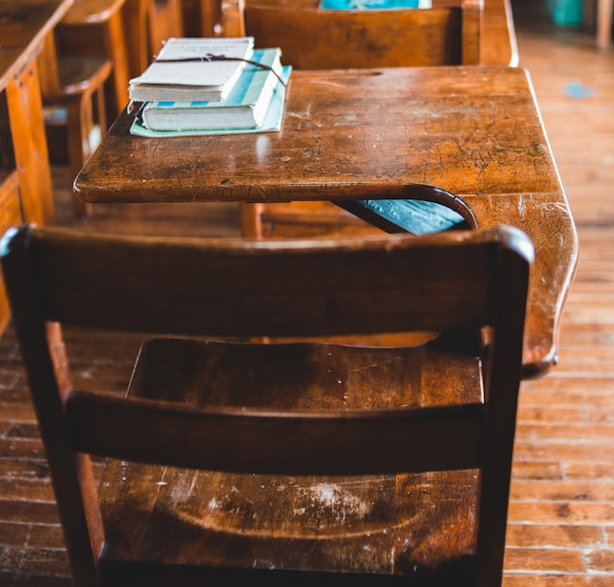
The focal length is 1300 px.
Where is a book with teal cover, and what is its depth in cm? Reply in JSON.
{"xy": [265, 127], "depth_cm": 153.1}
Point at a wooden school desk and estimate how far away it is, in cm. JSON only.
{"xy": [379, 163], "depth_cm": 146.2}
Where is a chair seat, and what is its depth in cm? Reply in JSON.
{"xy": [294, 503], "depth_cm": 129.3}
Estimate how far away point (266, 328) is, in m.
1.08
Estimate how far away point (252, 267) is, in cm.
105.1
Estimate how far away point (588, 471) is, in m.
1.83
